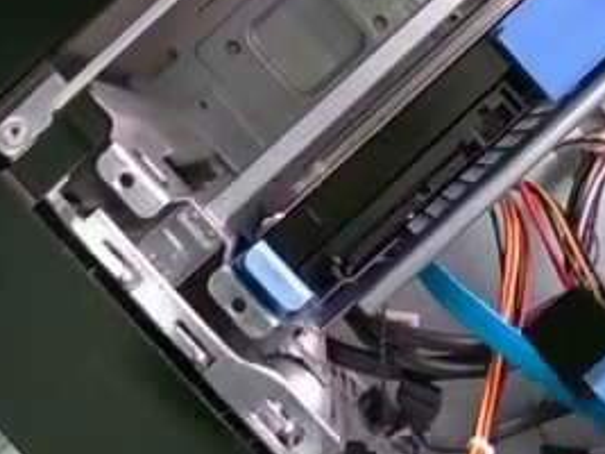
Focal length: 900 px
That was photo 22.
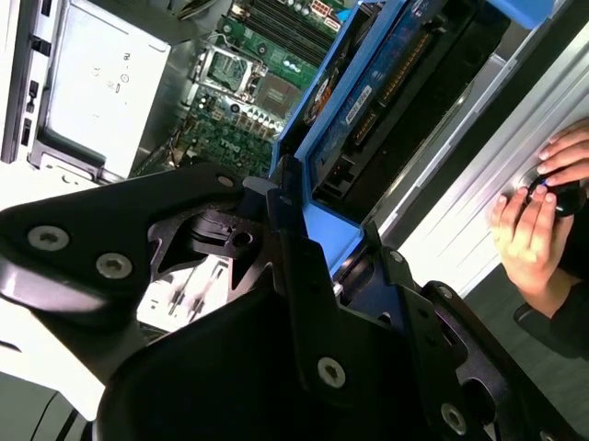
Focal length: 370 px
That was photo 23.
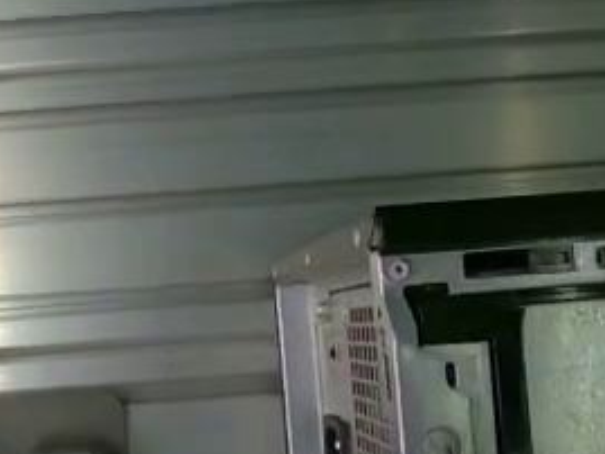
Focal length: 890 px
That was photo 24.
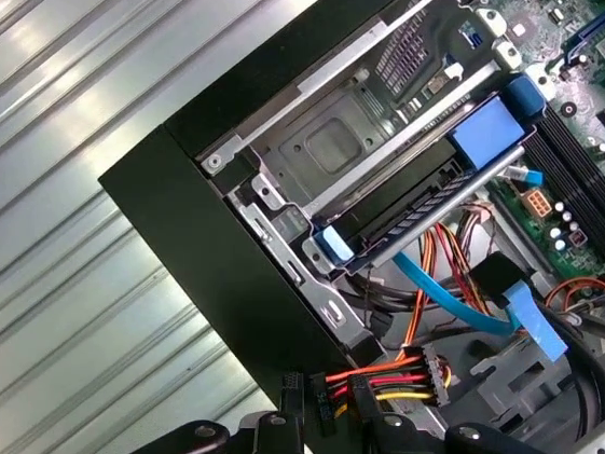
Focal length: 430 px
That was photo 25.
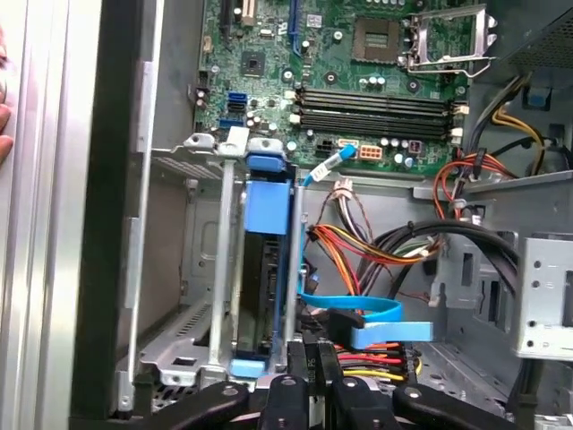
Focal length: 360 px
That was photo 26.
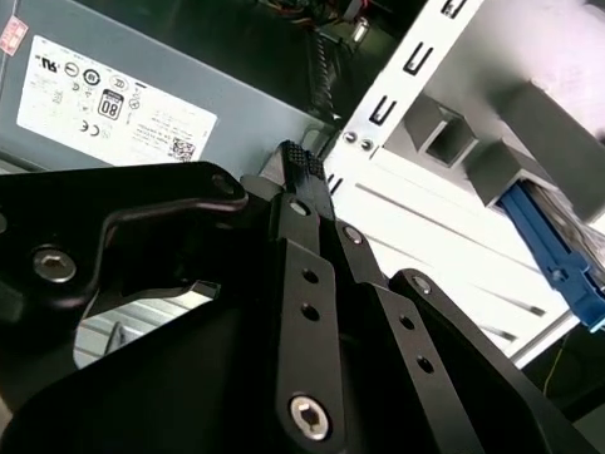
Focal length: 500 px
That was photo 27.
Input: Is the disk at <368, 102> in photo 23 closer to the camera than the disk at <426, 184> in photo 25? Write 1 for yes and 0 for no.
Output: 1
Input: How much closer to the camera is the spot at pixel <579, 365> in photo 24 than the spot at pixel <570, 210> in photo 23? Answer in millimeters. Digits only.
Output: 238
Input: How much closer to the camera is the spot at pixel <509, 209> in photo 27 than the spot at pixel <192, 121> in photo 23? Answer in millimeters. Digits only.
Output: 90
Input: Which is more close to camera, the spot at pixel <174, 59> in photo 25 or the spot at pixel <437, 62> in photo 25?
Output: spot at pixel <437, 62> in photo 25
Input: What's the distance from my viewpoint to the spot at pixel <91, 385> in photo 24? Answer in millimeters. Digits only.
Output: 361
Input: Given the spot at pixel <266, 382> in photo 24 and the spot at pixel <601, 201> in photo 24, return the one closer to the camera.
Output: spot at pixel <601, 201> in photo 24
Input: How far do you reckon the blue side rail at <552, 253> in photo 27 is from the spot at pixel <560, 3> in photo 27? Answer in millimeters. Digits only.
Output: 160
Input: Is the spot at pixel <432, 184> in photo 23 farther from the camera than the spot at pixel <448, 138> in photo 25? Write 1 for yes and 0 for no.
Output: 1
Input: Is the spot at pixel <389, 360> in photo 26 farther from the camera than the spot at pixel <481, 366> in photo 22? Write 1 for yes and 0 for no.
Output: 0
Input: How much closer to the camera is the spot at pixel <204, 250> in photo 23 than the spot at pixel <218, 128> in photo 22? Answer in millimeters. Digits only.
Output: 234
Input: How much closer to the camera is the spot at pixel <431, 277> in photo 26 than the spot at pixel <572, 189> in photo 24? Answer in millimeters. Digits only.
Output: 73
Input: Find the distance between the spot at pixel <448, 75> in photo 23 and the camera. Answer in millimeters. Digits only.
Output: 119
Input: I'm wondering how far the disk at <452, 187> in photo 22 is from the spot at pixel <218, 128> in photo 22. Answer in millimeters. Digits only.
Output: 158
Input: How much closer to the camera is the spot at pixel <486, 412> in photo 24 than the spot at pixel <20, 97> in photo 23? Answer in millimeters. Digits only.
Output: 78
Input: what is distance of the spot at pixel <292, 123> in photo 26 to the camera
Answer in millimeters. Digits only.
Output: 303
